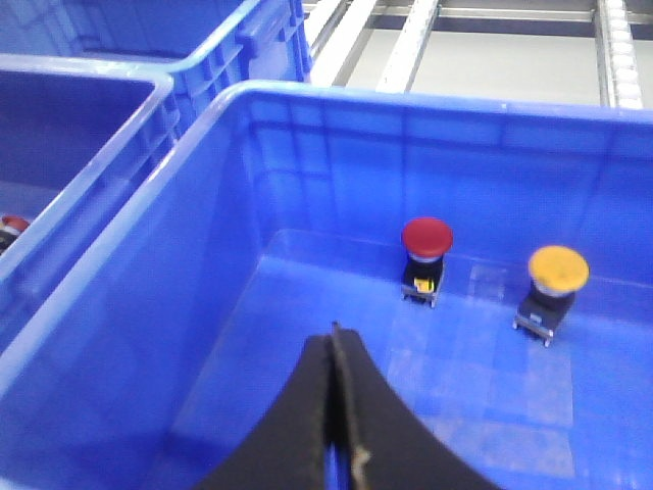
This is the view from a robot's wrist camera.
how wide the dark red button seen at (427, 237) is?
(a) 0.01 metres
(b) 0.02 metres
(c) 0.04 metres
(c) 0.04 metres
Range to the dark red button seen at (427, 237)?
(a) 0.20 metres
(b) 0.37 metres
(b) 0.37 metres
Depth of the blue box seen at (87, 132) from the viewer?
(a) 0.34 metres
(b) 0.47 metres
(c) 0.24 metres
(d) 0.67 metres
(b) 0.47 metres
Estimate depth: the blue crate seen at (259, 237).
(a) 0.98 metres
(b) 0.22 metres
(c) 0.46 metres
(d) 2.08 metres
(c) 0.46 metres
